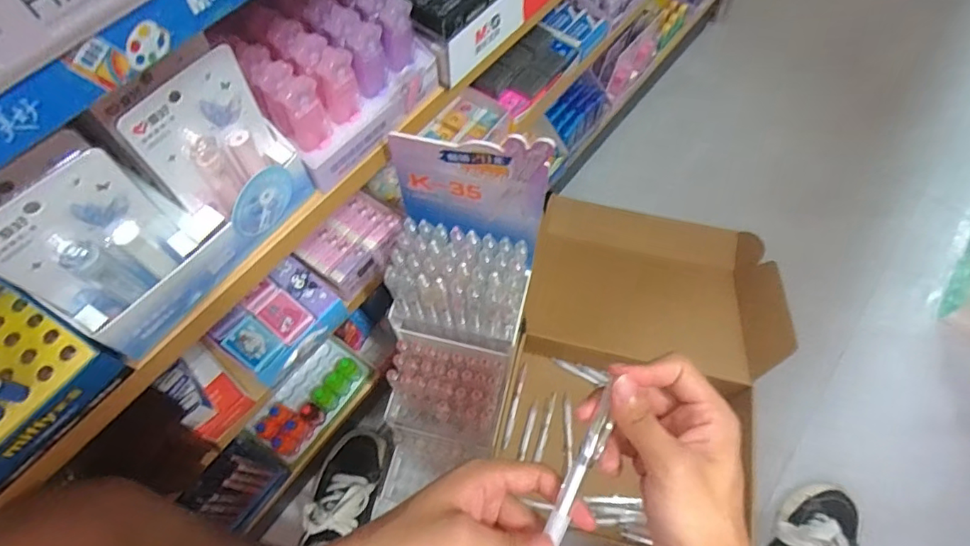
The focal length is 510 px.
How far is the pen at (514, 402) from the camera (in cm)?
81.9
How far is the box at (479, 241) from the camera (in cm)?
50.3
